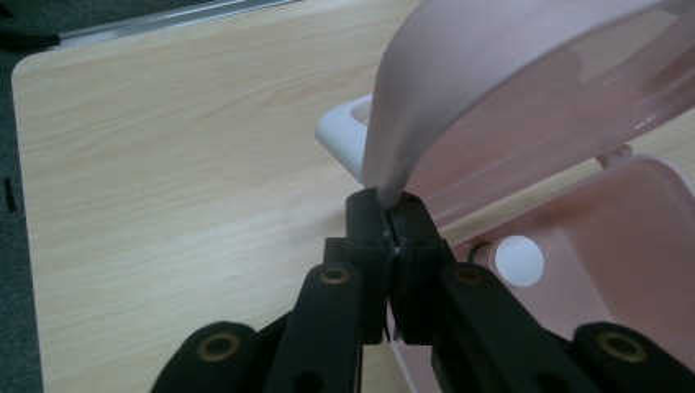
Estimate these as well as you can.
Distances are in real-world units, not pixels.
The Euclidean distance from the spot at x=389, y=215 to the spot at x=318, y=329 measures 5 centimetres.
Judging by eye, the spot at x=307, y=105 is 36 centimetres from the camera.
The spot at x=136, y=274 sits 31 centimetres from the camera.
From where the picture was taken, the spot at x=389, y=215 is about 10 centimetres away.
